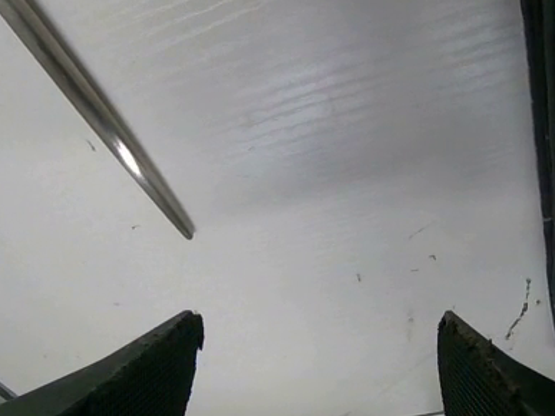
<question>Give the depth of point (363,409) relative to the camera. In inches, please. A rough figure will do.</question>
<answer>12</answer>
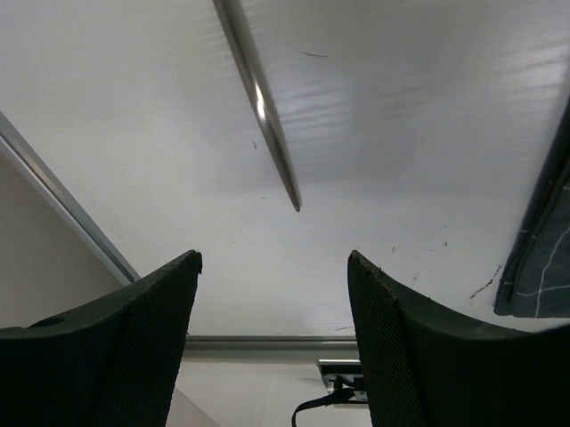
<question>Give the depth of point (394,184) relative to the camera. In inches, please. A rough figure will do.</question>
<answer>8</answer>
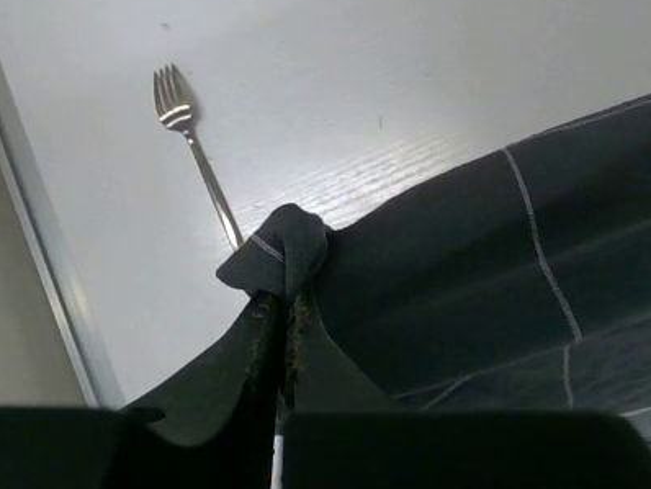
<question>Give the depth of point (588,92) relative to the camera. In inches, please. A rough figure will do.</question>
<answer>18</answer>
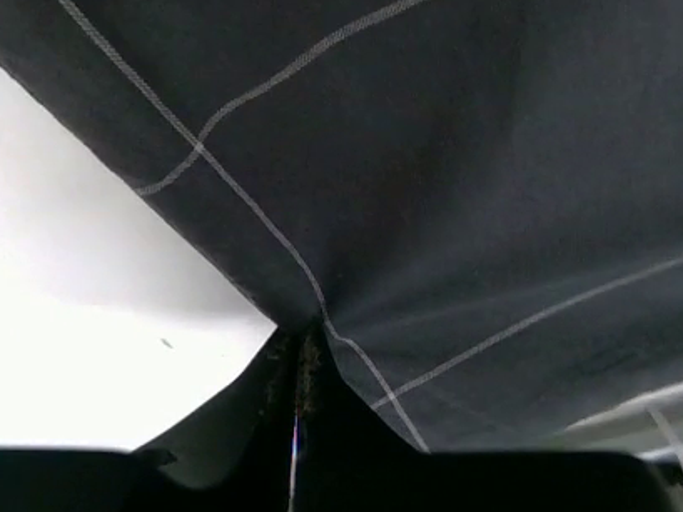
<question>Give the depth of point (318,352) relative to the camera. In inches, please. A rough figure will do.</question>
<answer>5</answer>
